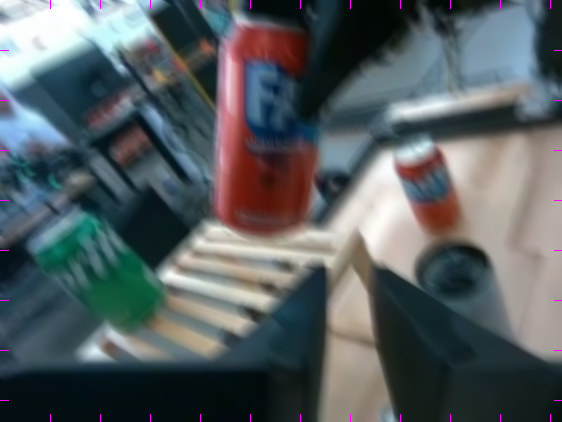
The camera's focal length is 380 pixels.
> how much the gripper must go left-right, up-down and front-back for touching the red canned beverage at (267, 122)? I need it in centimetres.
Left 3.6 cm, up 3.2 cm and forward 11.2 cm
